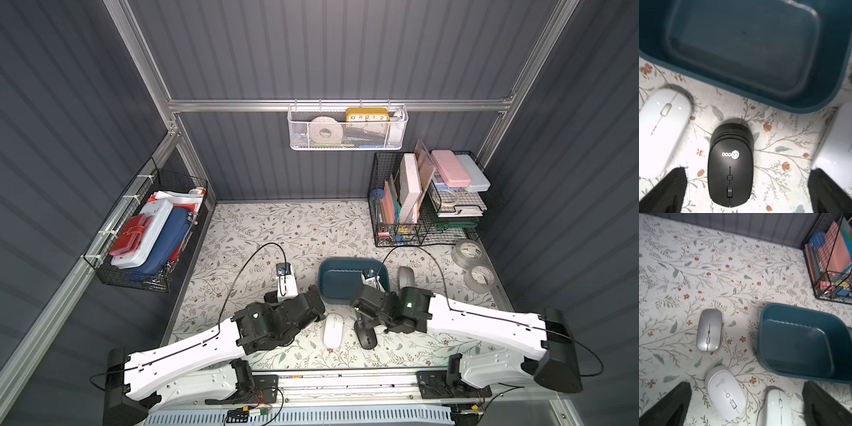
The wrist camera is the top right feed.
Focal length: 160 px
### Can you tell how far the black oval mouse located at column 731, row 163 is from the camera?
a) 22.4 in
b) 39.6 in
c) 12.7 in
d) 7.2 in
d

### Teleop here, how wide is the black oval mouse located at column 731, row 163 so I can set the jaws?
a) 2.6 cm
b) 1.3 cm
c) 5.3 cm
c

